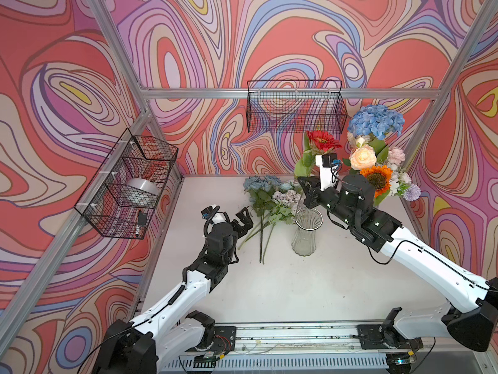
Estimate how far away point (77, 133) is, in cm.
64.4
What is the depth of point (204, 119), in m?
1.035
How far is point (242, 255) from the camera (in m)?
0.943
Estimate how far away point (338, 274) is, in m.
0.891
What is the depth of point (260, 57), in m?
0.852
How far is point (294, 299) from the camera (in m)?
0.840
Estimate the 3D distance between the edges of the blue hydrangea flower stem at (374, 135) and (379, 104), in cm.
12.3
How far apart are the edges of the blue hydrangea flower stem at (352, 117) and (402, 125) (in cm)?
17.0
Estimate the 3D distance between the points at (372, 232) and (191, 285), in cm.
42.8
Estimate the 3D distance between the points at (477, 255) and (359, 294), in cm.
41.5
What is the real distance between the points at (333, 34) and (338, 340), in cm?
105.3
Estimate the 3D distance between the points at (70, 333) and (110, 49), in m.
0.876
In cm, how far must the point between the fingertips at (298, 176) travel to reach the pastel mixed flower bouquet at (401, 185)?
38.5
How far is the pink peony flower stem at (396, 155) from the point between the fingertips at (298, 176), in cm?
43.8
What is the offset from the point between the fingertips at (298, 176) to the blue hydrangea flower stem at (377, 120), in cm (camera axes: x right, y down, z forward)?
26.7, -19.5, 8.3
